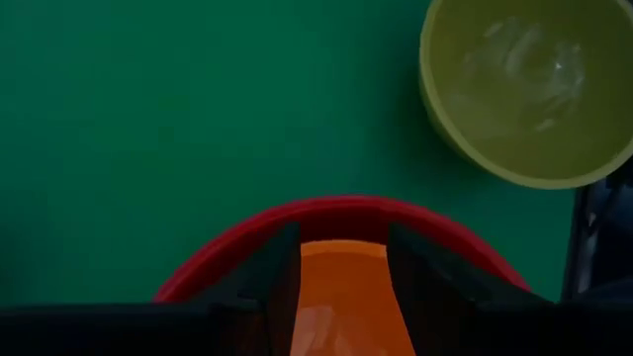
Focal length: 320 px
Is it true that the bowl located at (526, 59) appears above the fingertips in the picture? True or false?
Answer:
True
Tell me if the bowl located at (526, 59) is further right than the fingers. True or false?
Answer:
True
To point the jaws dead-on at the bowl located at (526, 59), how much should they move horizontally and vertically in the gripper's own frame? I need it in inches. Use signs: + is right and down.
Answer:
(7.1, -2.4)
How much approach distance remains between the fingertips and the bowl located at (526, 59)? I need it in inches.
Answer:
8.5
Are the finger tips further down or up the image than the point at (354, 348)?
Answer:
Up
